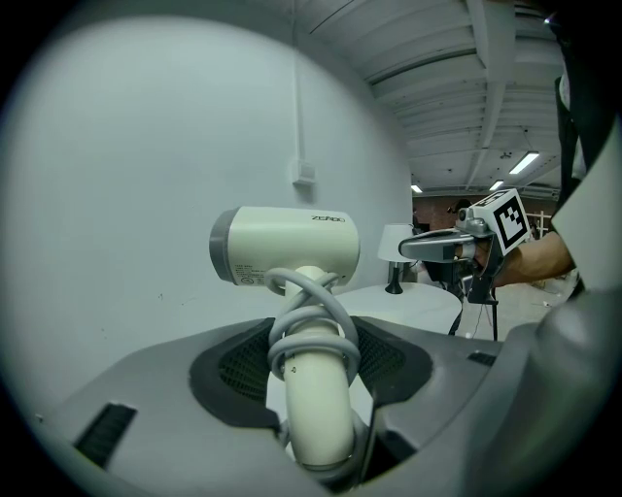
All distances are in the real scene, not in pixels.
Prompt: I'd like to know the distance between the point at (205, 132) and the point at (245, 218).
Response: 0.466 metres

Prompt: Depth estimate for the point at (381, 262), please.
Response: 1.150 metres

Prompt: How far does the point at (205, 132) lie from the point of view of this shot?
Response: 0.311 metres

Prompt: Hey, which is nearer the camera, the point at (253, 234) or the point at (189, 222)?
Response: the point at (253, 234)

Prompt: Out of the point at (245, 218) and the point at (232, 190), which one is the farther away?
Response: the point at (232, 190)

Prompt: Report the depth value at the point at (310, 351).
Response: 0.061 metres

